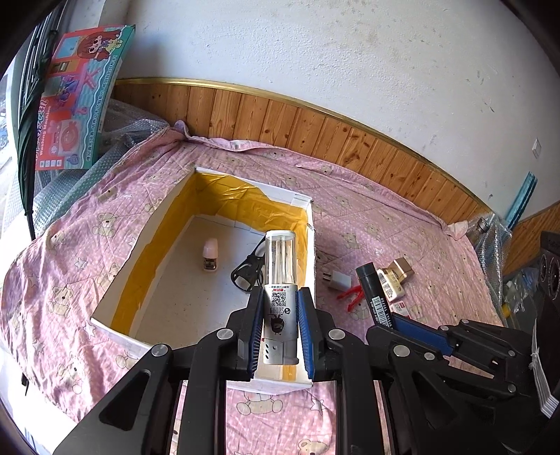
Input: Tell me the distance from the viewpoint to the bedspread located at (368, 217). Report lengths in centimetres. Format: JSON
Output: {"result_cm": 62.7}
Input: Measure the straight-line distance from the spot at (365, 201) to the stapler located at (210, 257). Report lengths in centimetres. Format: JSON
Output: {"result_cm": 57.0}
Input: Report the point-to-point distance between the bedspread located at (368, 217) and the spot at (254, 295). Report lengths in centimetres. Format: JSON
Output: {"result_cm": 59.9}
